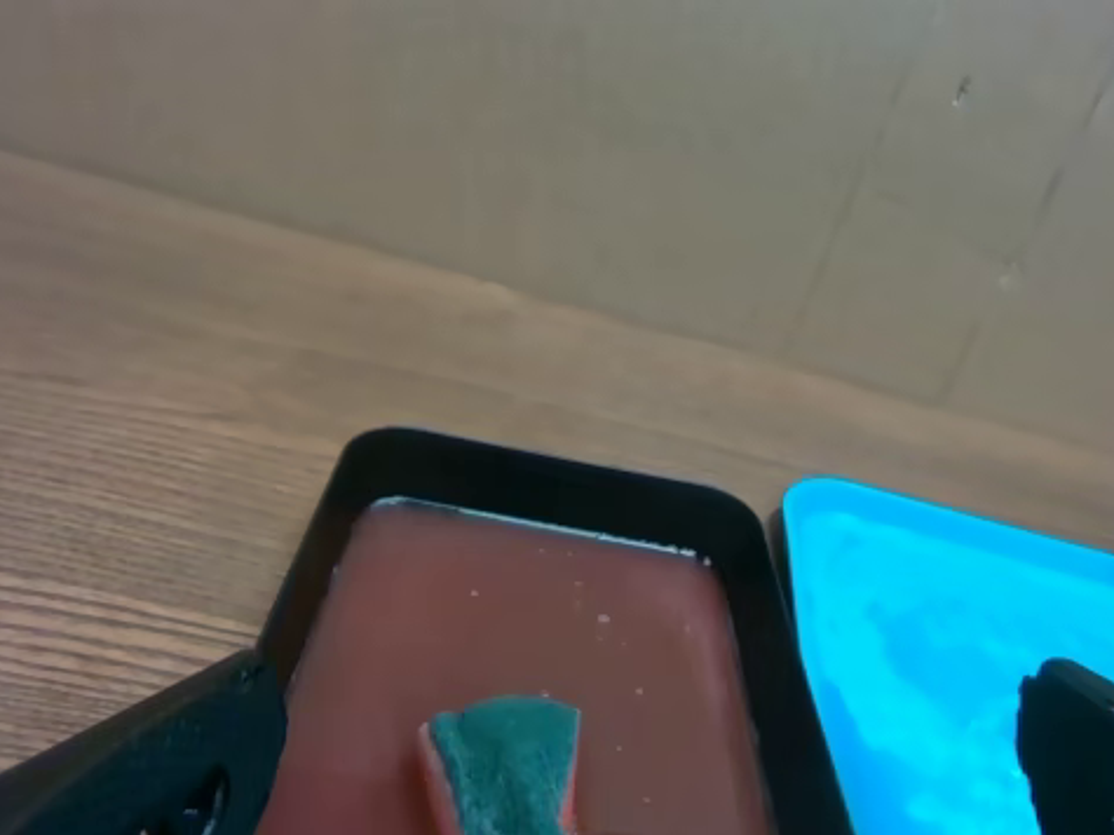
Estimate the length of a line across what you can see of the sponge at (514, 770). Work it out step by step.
Actual size ~ 4.5 cm
Edges: (425, 770), (573, 770)
Size in pixels = 573 - 425 = 148 px
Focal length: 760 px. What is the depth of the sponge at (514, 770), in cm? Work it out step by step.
Distance = focal length * actual size / size in pixels = 760 * 4.5 / 148 = 23.1 cm
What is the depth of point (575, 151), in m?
0.536
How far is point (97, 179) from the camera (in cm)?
53.3
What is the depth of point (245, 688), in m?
0.087
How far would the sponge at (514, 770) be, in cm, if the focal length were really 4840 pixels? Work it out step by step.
Distance = focal length * actual size / size in pixels = 4840 * 4.5 / 148 = 147.2 cm
